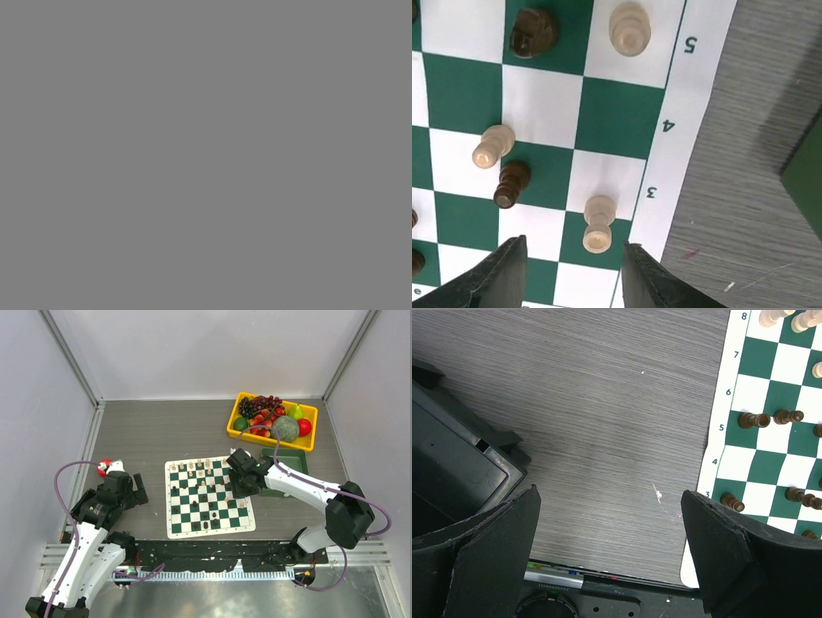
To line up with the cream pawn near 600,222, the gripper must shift right.
